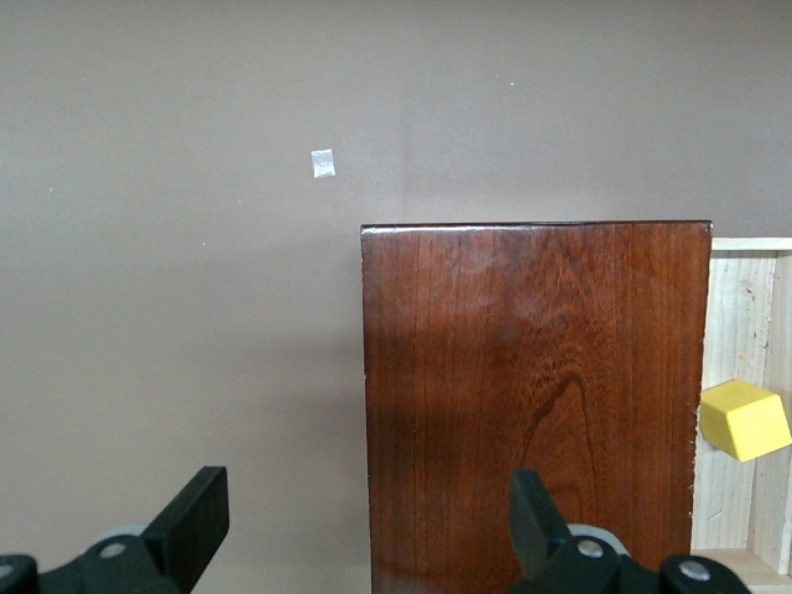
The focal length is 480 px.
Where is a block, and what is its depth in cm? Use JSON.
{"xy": [745, 420], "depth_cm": 41.1}
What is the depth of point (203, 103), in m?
0.54
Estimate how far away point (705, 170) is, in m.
0.55
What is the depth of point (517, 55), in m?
0.53
